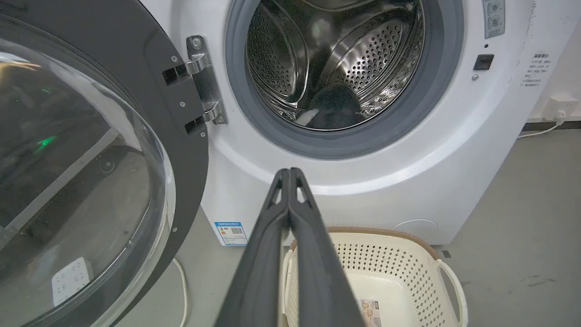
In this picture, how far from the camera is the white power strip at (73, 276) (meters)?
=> 0.301 m
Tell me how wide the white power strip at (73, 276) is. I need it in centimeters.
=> 3.7 cm
